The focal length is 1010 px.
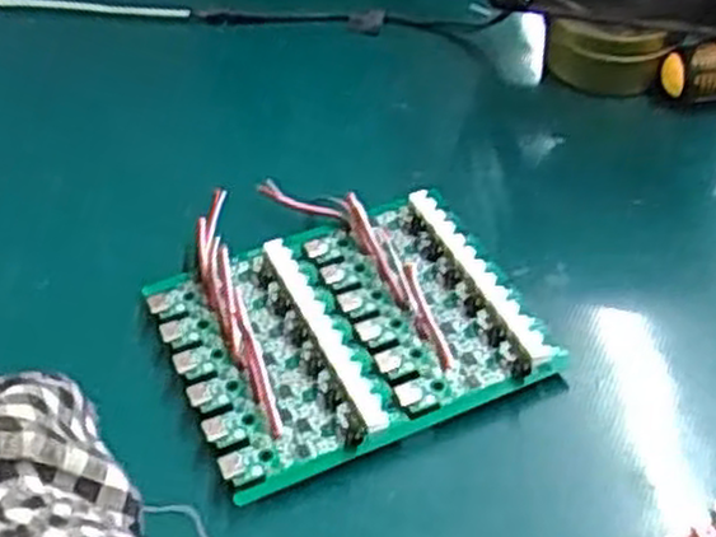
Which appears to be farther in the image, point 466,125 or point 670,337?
point 466,125

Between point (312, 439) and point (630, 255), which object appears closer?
point (312, 439)

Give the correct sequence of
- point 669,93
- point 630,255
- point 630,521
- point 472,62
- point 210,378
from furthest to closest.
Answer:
point 472,62, point 669,93, point 630,255, point 210,378, point 630,521

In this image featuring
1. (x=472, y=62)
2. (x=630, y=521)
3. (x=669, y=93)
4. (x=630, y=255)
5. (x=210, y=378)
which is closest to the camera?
(x=630, y=521)

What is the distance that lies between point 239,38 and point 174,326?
0.631 feet

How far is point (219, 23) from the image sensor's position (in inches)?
20.38

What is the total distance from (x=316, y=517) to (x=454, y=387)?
0.211 ft

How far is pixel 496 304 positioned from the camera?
0.364 meters

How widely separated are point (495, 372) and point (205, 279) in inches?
4.55

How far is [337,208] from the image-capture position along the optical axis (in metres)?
0.406

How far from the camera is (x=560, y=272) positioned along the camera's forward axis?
0.390m

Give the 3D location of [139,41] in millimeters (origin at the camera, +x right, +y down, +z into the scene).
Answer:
(-112, -116, 523)

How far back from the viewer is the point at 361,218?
400 millimetres

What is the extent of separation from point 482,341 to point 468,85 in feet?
0.543

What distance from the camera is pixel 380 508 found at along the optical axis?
0.327 m

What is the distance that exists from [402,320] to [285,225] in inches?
2.83

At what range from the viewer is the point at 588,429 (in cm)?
33.9

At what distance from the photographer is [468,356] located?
35.4cm

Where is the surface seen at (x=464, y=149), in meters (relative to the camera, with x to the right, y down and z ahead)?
(0.047, -0.052, 0.444)

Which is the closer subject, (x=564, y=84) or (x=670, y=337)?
(x=670, y=337)

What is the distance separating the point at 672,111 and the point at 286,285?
7.58 inches

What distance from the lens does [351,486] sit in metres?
0.332

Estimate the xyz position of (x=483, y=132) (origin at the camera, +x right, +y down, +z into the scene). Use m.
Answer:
(0.056, -0.060, 0.451)
